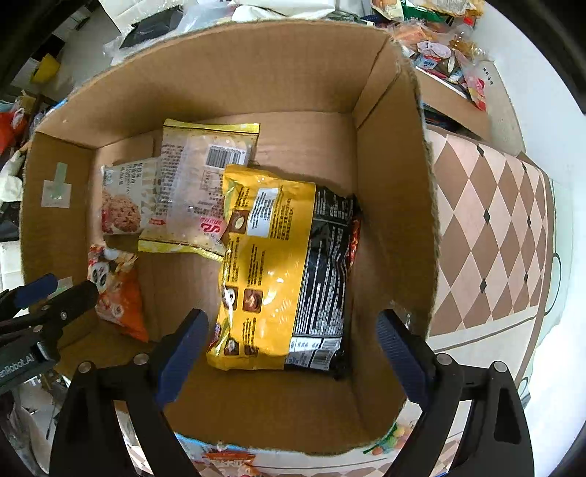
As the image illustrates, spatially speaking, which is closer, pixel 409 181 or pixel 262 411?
pixel 409 181

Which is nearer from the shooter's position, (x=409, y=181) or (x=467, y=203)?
(x=409, y=181)

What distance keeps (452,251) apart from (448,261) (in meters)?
0.011

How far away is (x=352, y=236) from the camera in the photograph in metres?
0.163

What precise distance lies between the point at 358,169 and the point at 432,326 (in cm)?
18.7

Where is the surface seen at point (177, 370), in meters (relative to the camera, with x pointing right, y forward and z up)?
(-0.044, 0.071, -0.047)

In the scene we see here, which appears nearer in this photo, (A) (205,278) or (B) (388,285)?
(B) (388,285)

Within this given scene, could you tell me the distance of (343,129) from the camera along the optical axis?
0.179 metres

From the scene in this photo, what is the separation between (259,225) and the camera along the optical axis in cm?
15.4

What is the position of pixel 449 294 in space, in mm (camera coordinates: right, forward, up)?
(177, 203, -50)

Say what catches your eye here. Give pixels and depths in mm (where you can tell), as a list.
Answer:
- white cookie packet (121, 198): 169 mm
- pale yellow packet (197, 191): 163 mm
- checkered table (487, 219)
- open cardboard box (396, 205): 122 mm
- panda snack bag (113, 289): 158 mm

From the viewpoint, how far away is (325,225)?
0.510ft

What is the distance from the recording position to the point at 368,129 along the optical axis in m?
0.148

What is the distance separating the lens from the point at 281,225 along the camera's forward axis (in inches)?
6.03

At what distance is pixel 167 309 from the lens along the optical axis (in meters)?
0.203

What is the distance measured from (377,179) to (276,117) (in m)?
0.107

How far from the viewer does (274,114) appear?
179 millimetres

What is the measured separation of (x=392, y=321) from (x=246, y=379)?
135 mm
